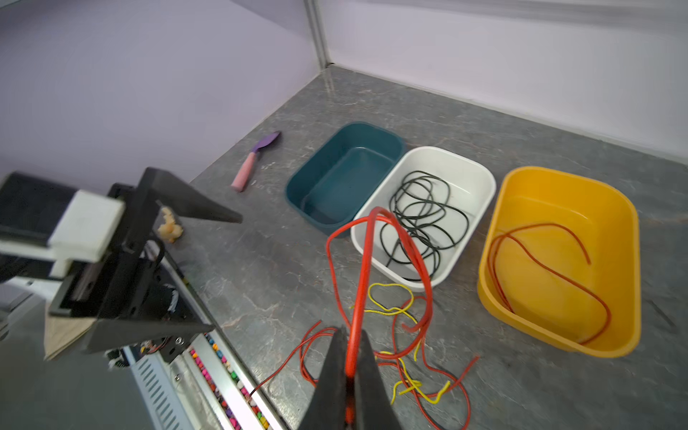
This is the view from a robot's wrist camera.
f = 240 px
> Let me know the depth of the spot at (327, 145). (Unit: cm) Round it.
It's about 53 cm away.
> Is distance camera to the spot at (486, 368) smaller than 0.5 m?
yep
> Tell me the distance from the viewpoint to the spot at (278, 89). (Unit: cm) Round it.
Close to 79 cm.
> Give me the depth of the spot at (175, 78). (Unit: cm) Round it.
The spot at (175, 78) sits about 57 cm away.
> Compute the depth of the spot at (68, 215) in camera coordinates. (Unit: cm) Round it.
The camera is 13 cm from the spot at (68, 215).
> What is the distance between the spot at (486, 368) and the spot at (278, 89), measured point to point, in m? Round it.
The distance is about 0.84 m.
